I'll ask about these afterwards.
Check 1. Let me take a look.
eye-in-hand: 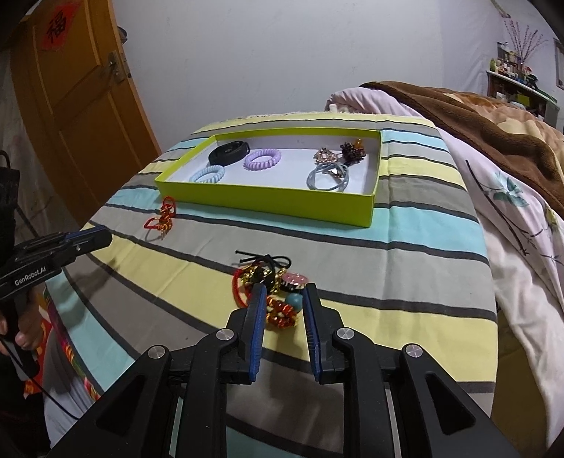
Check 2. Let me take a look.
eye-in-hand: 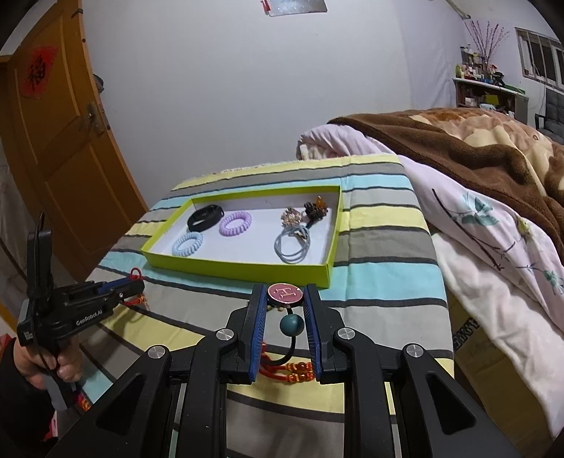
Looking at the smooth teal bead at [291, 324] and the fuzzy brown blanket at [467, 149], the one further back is the fuzzy brown blanket.
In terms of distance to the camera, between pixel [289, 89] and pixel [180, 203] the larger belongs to pixel [289, 89].
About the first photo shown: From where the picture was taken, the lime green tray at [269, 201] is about 21.0 cm away.
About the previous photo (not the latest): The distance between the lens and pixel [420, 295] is 12.9 cm.
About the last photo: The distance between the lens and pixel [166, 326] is 21.7 cm.
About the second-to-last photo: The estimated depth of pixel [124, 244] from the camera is 24.2 cm.
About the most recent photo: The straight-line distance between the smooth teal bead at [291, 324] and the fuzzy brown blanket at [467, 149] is 62.0 cm.
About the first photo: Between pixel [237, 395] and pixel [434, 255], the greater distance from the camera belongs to pixel [434, 255].
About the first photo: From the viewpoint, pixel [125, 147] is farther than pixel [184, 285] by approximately 76.1 cm.
